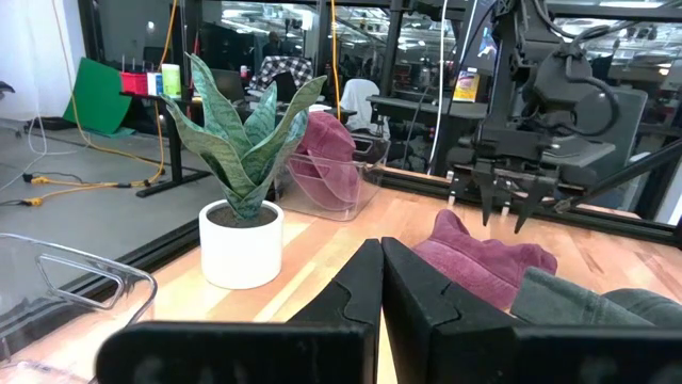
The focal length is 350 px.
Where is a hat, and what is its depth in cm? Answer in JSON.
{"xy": [321, 165], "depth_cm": 54.8}
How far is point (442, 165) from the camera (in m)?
1.147
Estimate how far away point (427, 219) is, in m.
0.631
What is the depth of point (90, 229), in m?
2.122
